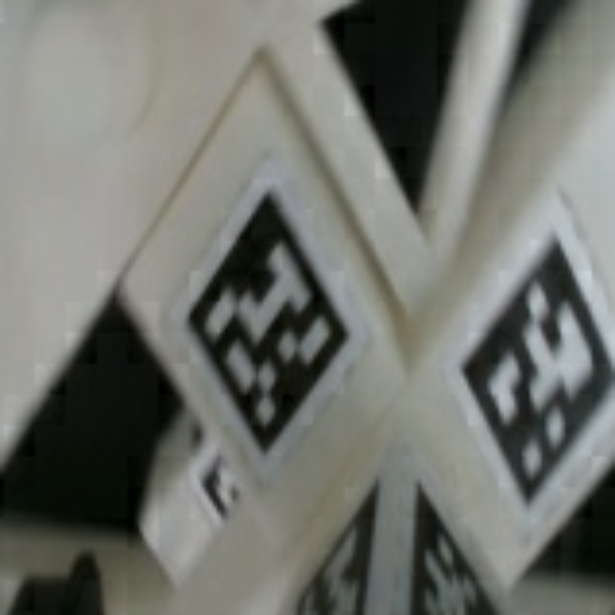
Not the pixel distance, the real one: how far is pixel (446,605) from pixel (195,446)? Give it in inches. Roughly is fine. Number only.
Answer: 4
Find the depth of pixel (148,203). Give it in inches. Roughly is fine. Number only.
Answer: 4
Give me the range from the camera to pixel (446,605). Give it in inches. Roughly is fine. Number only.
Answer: 3
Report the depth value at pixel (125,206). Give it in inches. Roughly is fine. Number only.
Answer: 4
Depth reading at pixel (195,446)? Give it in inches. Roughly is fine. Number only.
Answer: 7
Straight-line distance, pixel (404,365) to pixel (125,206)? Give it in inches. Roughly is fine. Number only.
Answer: 2
